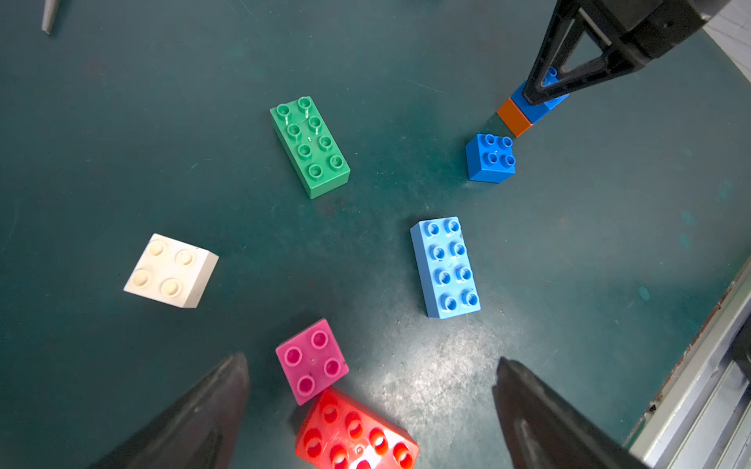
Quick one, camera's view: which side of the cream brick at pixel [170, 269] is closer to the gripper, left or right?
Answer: Right
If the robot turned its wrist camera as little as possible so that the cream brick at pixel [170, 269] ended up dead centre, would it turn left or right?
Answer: Left
